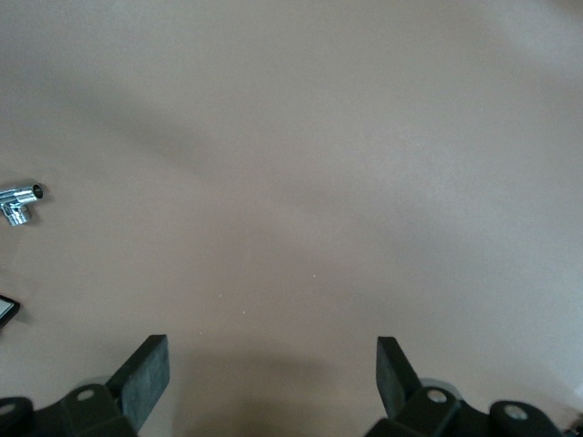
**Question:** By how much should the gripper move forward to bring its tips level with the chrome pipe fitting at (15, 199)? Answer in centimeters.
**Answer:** The chrome pipe fitting at (15, 199): 18.0 centimeters.

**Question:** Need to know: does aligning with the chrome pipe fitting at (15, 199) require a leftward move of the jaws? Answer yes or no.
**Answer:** Yes.

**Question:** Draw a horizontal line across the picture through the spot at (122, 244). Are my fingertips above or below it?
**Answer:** The fingertips appear below the spot at (122, 244) in the picture.

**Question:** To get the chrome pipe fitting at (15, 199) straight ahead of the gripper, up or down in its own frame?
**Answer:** You'd move up.

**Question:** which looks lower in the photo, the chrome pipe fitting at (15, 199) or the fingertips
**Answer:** The fingertips are lower in the photo.

